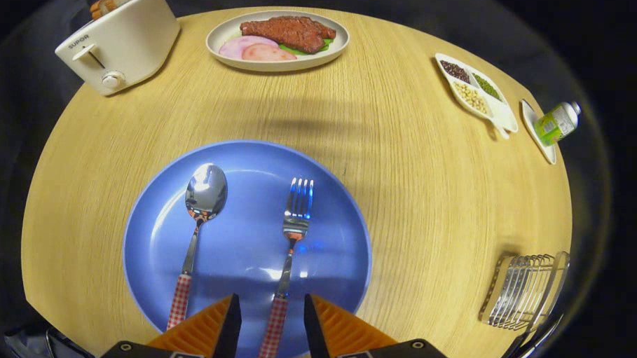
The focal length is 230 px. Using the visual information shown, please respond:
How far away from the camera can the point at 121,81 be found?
21.1 centimetres

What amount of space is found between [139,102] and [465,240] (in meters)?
0.460

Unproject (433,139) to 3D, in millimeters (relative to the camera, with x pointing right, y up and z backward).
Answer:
(140, 58, -250)

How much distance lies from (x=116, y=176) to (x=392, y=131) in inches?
12.91

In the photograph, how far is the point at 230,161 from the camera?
7.76 inches

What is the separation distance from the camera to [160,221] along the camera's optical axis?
17.2 cm

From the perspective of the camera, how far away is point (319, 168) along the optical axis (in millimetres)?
189

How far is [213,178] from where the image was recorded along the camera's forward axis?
18.7 centimetres

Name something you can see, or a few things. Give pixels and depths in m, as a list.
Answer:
- blue plate [338,239]: 0.186 m
- fork [287,260]: 0.177 m

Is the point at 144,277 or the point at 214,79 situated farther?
the point at 214,79

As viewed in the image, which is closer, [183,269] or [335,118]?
[183,269]

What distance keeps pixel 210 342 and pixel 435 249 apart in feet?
0.707

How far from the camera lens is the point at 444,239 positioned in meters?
0.208

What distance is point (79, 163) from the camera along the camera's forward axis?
0.642 ft

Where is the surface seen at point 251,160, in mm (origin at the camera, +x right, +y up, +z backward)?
(-60, 20, -201)

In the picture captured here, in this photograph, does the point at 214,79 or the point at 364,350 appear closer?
the point at 364,350

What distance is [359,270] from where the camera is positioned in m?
0.169

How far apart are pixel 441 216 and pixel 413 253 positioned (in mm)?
56
